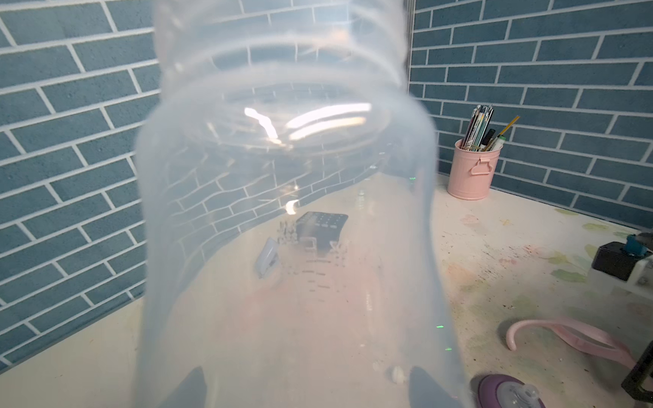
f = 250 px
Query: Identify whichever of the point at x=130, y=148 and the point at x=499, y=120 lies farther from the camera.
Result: the point at x=499, y=120
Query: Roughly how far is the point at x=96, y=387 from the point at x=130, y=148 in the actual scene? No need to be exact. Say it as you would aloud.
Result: fourteen inches
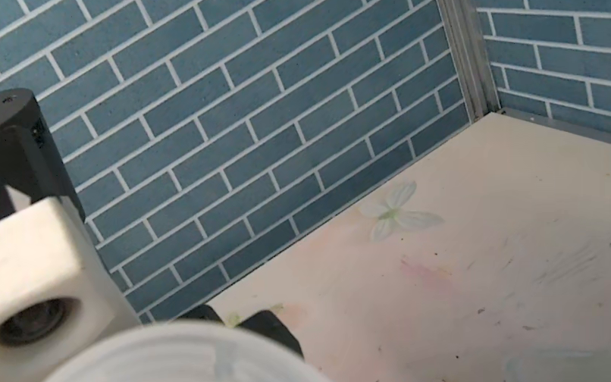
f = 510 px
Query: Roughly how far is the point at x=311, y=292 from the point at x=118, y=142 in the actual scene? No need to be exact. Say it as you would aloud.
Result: twelve inches
